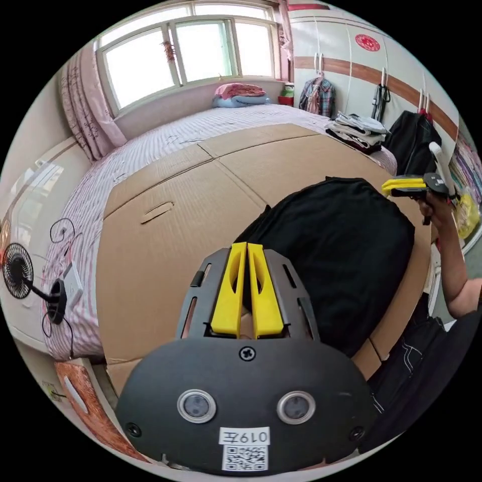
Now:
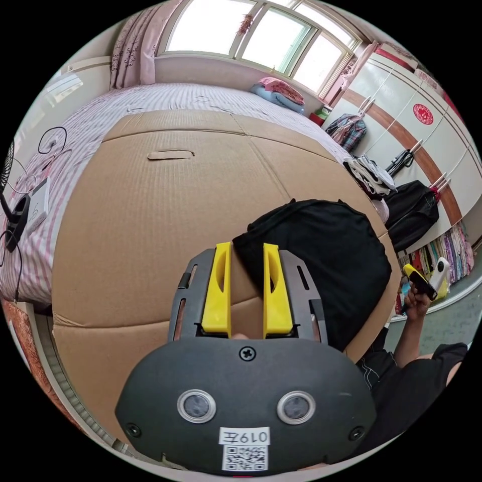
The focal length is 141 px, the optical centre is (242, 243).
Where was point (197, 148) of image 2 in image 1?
[175, 196]
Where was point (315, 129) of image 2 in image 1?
[286, 111]
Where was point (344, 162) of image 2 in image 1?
[327, 130]
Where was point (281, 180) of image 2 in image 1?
[256, 189]
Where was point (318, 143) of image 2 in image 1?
[292, 125]
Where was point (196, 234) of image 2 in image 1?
[188, 275]
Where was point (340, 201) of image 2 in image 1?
[327, 178]
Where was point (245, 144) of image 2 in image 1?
[215, 169]
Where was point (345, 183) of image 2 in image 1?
[332, 153]
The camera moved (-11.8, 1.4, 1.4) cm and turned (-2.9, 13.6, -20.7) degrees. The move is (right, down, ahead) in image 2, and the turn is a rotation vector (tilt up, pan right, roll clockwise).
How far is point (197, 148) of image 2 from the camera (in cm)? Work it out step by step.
Same point in image 1: (175, 196)
Lens distortion: too large to triangulate
Depth ≈ 37.4 cm
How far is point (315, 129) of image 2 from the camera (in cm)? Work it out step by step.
Same point in image 1: (286, 111)
Lens distortion: too large to triangulate
Depth ≈ 133.1 cm
